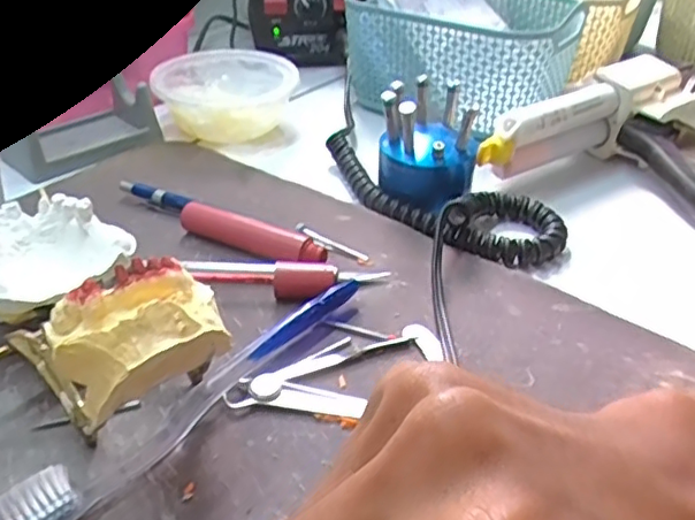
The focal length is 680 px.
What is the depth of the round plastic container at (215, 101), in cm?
50.6
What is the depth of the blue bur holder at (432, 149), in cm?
41.3
